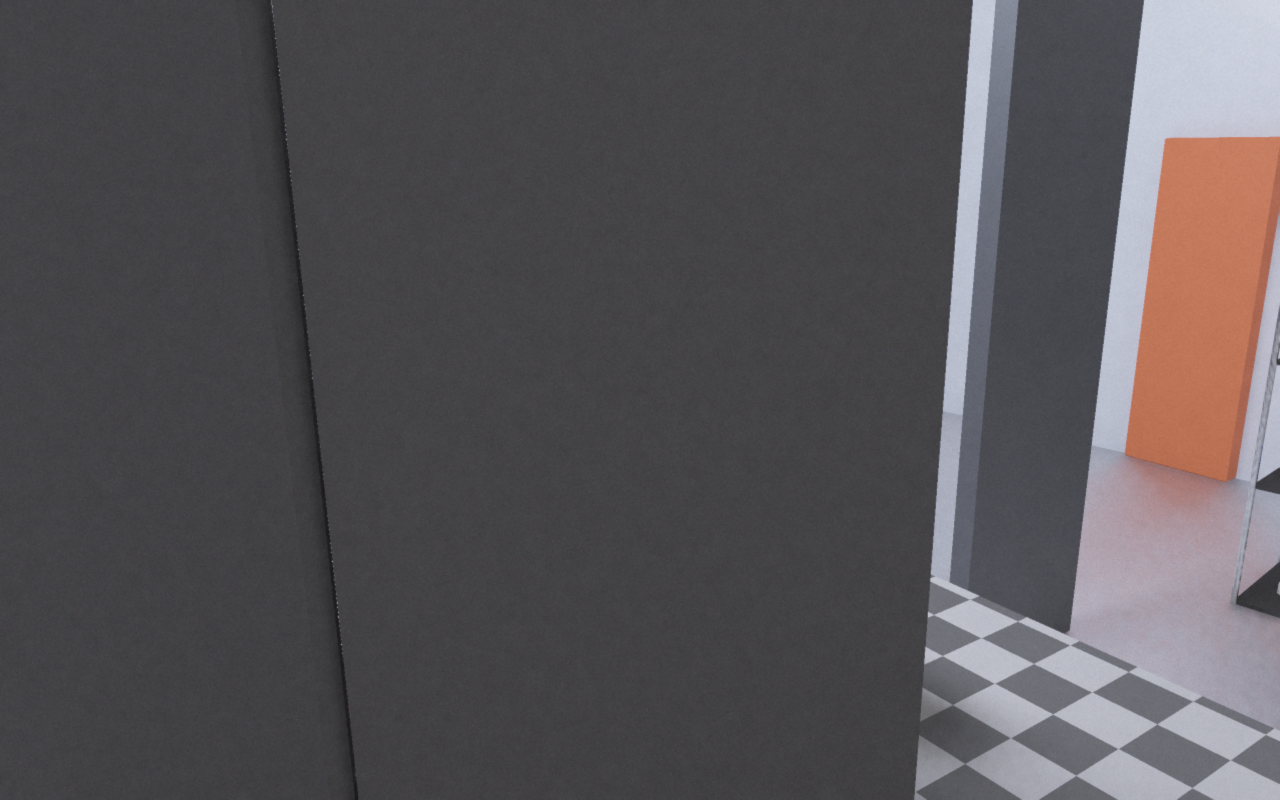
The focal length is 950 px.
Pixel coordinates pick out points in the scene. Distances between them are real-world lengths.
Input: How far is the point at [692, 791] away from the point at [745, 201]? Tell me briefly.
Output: Roughly 25.3 cm.
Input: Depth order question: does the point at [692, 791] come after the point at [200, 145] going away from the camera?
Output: yes
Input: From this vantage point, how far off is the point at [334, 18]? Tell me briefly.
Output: About 29.3 cm.
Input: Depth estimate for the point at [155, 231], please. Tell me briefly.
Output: Depth: 31.0 cm.
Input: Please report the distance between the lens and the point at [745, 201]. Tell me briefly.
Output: Somewhere near 35.4 cm.
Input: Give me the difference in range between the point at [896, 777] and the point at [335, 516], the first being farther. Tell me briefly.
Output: Around 12.3 cm deeper.
